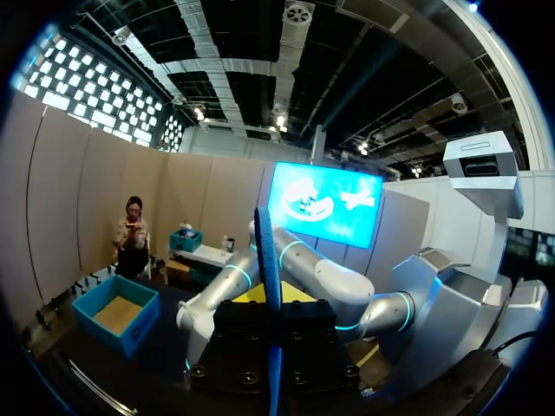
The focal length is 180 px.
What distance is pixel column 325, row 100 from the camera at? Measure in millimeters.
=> 4768 mm.
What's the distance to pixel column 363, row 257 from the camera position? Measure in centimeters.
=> 217.5 cm.
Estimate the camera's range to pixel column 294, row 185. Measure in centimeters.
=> 173.6 cm.
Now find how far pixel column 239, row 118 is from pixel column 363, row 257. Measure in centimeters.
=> 659.3 cm.
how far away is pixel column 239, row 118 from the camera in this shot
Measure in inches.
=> 253.9 in.
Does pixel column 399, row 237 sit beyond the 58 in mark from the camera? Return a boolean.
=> True
